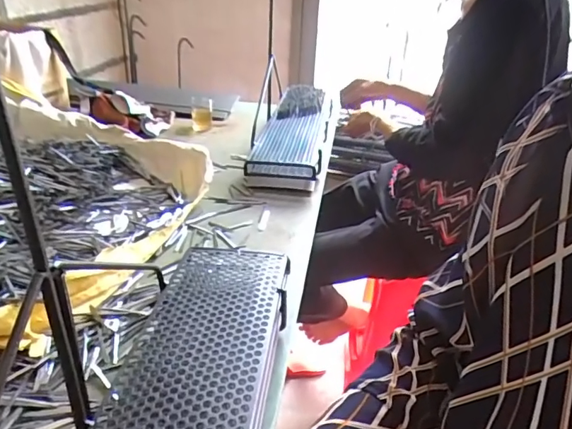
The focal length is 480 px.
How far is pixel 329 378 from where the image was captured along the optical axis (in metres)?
1.362

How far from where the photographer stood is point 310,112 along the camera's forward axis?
1319 mm

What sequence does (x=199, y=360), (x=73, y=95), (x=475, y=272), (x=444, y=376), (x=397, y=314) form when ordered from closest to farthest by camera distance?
(x=475, y=272) → (x=444, y=376) → (x=199, y=360) → (x=397, y=314) → (x=73, y=95)

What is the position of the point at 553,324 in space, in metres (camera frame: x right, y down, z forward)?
(0.139, 0.057, 0.247)

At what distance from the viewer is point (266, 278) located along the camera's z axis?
624mm

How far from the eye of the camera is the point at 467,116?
977mm

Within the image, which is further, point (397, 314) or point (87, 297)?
point (397, 314)

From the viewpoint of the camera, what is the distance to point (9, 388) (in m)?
0.540

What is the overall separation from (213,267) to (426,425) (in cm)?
36.8

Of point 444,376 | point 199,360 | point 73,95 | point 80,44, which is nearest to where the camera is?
point 444,376

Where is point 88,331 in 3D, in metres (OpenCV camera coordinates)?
(-0.254, 0.151, 0.617)

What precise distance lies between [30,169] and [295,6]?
1440 millimetres

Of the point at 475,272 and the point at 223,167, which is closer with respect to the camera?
the point at 475,272

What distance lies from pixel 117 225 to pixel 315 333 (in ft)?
2.373

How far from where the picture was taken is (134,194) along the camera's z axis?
99.6cm

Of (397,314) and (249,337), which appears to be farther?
(397,314)

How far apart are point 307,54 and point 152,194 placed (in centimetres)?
169.5

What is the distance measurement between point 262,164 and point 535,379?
81.5 cm

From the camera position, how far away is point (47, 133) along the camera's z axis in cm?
125.2

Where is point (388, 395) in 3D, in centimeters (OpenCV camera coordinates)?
(7.2, 12.8, 33.7)

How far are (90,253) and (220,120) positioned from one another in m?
0.777

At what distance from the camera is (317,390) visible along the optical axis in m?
1.322

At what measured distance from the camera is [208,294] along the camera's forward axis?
587 mm
